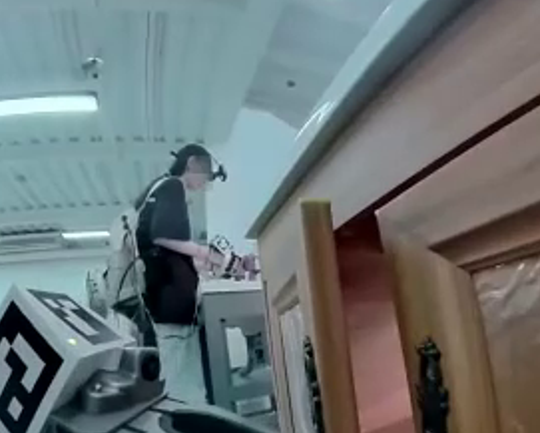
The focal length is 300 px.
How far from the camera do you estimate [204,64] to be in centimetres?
277.9

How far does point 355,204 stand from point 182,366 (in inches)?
44.84

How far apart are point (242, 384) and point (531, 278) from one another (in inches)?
36.69

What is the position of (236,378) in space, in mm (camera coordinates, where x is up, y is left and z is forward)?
(-492, 123, 860)

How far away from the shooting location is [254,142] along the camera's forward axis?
4343 millimetres

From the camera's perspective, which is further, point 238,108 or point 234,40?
point 238,108

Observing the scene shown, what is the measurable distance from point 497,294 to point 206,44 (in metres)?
2.956

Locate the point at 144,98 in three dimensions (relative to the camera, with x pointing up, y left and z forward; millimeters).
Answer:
(1202, 1266, 3098)

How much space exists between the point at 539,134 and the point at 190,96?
3.400 metres

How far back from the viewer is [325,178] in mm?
259

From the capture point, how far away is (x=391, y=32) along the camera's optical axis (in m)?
0.163

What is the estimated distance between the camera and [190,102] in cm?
322.8

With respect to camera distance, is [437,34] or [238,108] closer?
[437,34]

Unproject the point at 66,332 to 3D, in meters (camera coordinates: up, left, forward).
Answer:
(-0.055, 0.114, 0.148)

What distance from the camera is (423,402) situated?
0.409 feet

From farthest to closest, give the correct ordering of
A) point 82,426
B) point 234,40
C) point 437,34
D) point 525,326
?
point 234,40 > point 437,34 > point 82,426 > point 525,326

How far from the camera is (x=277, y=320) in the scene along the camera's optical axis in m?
0.371

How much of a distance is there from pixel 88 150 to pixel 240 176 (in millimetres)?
1843

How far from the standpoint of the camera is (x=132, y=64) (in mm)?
2674

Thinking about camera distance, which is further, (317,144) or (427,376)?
(317,144)

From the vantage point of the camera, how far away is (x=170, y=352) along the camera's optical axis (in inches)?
44.40

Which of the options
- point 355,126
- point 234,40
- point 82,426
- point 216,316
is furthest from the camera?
point 234,40

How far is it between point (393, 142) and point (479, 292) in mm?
106
